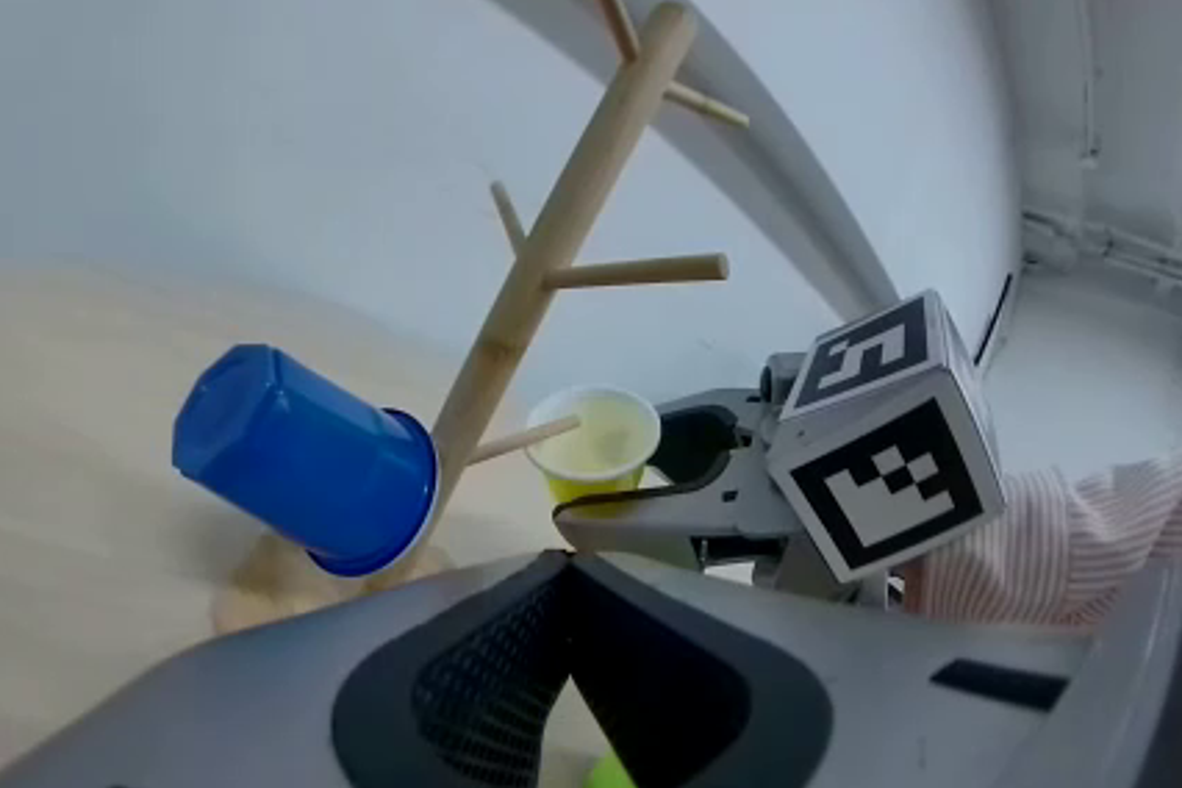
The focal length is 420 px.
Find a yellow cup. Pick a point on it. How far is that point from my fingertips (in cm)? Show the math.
Where the fingertips would meet: at (594, 528), depth ≈ 11.0 cm
Yellow cup: at (606, 442), depth ≈ 22.9 cm
Forward = object depth - fingertip depth = 22.9 - 11.0 = 11.9 cm
Right of the fingertips ≈ 1.5 cm
Down from the fingertips ≈ 0.7 cm
Straight-line distance = sqrt(forward^2 + right^2 + down^2) = sqrt(11.9^2 + 1.5^2 + 0.7^2) = 12.0 cm
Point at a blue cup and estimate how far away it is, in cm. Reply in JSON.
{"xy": [339, 473], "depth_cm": 12.2}
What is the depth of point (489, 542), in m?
0.319
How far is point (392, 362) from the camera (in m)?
0.573
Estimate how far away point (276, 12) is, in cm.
46.0
